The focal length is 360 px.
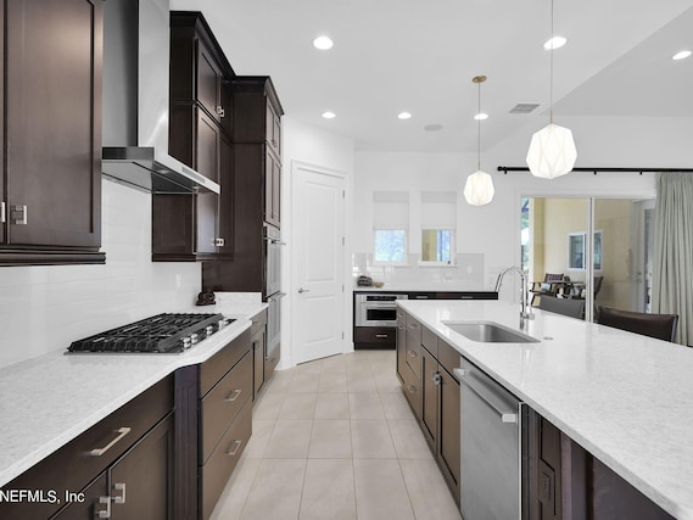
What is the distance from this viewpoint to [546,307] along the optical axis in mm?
3046

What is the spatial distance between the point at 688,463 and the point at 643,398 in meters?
0.37

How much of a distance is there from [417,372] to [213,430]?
4.93 feet

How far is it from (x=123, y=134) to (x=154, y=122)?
8.8 inches

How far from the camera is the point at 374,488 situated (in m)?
2.04

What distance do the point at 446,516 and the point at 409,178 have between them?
15.9 ft

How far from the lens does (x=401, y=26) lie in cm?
260

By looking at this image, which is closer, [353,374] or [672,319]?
[672,319]

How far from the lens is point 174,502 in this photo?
4.72ft

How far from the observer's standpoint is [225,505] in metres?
1.89

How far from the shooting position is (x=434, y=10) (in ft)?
7.98

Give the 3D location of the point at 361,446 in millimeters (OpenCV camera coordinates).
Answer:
(98, 1280, 2500)

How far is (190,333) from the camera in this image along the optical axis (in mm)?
1737

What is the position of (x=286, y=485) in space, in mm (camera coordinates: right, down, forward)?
(-341, 1278, 2056)

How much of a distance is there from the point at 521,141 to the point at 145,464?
619 centimetres

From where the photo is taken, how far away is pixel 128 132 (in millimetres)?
1723

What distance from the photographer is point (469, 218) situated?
5.84 meters

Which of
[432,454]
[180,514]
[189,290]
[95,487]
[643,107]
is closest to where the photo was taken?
[95,487]

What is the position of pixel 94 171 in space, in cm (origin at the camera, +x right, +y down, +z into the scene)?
(-89, -31, 126)

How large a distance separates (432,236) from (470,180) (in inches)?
80.7

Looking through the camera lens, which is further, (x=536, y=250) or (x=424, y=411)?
(x=536, y=250)

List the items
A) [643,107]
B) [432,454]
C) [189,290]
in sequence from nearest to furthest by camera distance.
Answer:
[432,454]
[189,290]
[643,107]
